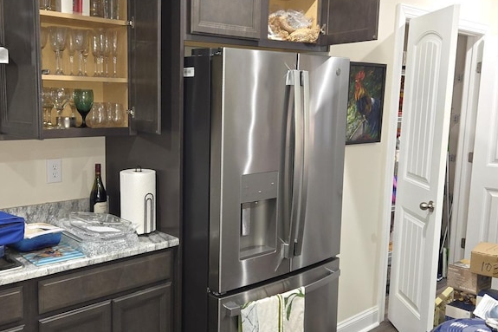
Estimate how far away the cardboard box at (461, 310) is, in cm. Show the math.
Endpoints: (445, 309), (474, 309)
Real size ≈ 14.6 cm
Size in the image = 474 - 445 = 29 px
Focal length ≈ 530 px
Distance from the camera = focal length × real size / size in the image = 530 × 14.6 / 29 = 266.8 cm
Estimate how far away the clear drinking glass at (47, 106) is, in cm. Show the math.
Endpoints: (47, 89), (48, 128)
Real size ≈ 17.3 cm
Size in the image = √((48 - 47)² + (128 - 89)²) = 39 px
Distance from the camera = focal length × real size / size in the image = 530 × 17.3 / 39 = 235.1 cm
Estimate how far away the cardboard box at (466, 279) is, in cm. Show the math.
Endpoints: (446, 279), (491, 279)
Real size ≈ 22.6 cm
Size in the image = 491 - 446 = 45 px
Distance from the camera = focal length × real size / size in the image = 530 × 22.6 / 45 = 266.2 cm
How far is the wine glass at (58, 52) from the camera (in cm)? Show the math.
Endpoints: (58, 27), (58, 75)
Real size ≈ 21.2 cm
Size in the image = 75 - 27 = 48 px
Distance from the camera = focal length × real size / size in the image = 530 × 21.2 / 48 = 234.1 cm
